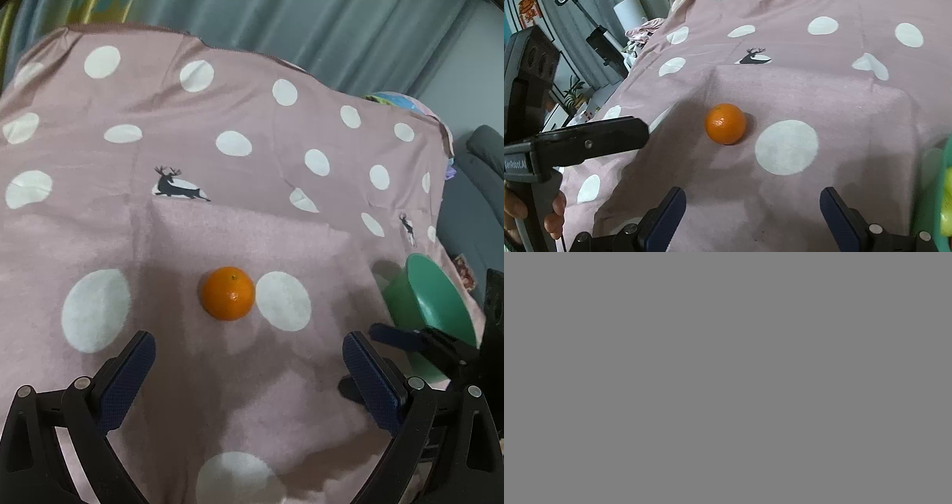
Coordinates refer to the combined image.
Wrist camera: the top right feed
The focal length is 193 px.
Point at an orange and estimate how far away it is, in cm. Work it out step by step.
Pixel: (725, 123)
Endpoints: (705, 119), (746, 128)
Size in pixels = sqrt((746 - 705)^2 + (128 - 119)^2) = 42 px
True size ≈ 4.7 cm
Depth = focal length * true size / size in pixels = 193 * 4.7 / 42 = 21.6 cm
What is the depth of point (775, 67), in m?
0.249
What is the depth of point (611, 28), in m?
1.011
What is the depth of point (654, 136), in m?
0.220
